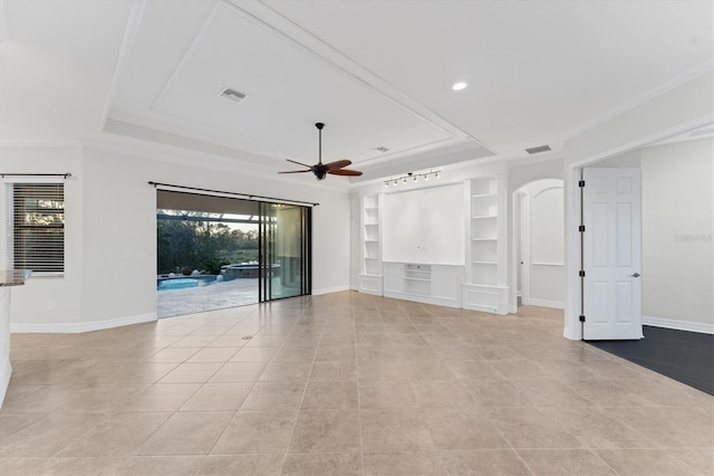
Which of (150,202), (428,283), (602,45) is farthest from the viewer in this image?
(428,283)

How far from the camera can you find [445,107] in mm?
3576

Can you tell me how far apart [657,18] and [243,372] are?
14.9 feet

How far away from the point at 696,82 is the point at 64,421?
235 inches

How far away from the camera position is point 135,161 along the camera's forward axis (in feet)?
16.6

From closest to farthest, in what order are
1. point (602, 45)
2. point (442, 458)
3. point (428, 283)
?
point (442, 458)
point (602, 45)
point (428, 283)

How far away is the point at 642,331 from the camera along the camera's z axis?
439 cm

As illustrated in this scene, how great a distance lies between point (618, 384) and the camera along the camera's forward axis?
2.88 meters

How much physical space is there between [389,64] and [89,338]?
5.27m

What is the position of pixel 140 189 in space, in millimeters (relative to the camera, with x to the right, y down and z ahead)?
(-3639, -814, 5078)

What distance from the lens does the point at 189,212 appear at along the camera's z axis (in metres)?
10.2

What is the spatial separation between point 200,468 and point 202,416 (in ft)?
2.05

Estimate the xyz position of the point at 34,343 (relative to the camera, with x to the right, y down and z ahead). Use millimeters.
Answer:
(-4287, 1399, 4020)

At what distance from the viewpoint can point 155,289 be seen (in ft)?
17.3

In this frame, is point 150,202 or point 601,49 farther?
point 150,202

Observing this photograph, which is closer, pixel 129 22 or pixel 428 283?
pixel 129 22

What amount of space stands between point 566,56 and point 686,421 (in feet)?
9.92

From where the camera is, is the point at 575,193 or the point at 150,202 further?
the point at 150,202

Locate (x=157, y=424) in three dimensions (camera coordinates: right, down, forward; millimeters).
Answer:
(-1489, 1389, 2264)

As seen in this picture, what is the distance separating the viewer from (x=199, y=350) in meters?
3.83

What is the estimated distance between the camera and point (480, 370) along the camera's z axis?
10.5 feet

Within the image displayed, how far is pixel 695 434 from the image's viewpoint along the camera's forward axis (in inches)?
84.1

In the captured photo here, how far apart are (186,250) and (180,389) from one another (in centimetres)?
924
